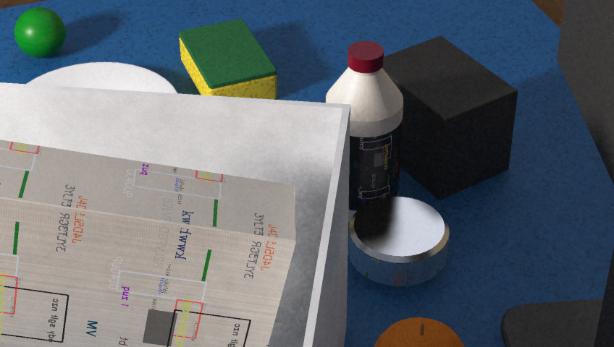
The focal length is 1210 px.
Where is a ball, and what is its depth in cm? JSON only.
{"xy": [40, 32], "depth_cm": 126.4}
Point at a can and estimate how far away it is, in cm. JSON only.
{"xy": [398, 241], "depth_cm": 101.1}
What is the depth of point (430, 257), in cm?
100.3
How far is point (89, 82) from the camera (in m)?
1.245
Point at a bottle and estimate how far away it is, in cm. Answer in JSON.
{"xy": [371, 125], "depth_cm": 101.5}
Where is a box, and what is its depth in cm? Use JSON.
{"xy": [451, 116], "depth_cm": 105.4}
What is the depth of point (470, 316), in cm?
99.2
